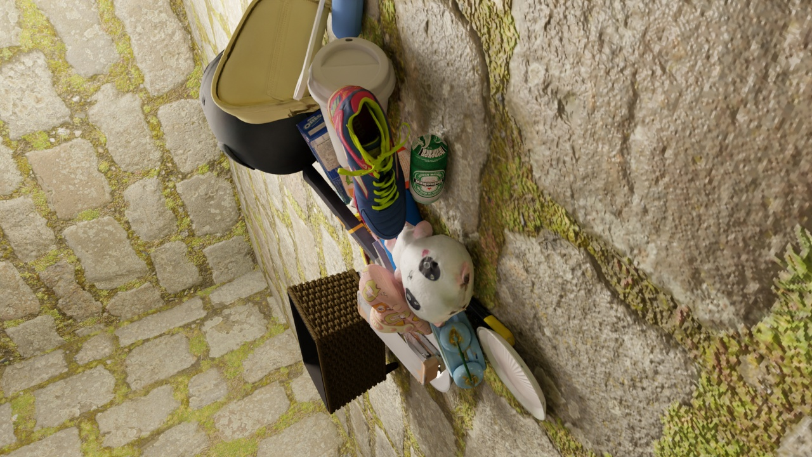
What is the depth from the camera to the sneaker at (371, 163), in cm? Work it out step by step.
Edges: (360, 87), (386, 239)
Physical span across the view ≈ 21.8 cm
Span in the image = √((386 − 360)² + (239 − 87)²) = 154 px
Focal length ≈ 580 px
Depth = focal length × physical span ÷ span in the image = 580 × 21.8 ÷ 154 = 82.1 cm
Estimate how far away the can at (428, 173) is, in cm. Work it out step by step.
Edges: (429, 134), (427, 204)
Physical span across the view ≈ 10.1 cm
Span in the image = √((429 − 427)² + (204 − 134)²) = 70 px
Depth = focal length × physical span ÷ span in the image = 580 × 10.1 ÷ 70 = 83.7 cm
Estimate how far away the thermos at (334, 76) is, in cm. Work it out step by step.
Edges: (348, 37), (348, 167)
Physical span across the view ≈ 21.1 cm
Span in the image = 167 − 37 = 130 px
Depth = focal length × physical span ÷ span in the image = 580 × 21.1 ÷ 130 = 94.1 cm
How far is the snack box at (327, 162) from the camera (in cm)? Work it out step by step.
Edges: (304, 119), (351, 203)
Physical span across the view ≈ 18.7 cm
Span in the image = √((351 − 304)² + (203 − 119)²) = 96 px
Depth = focal length × physical span ÷ span in the image = 580 × 18.7 ÷ 96 = 113.0 cm
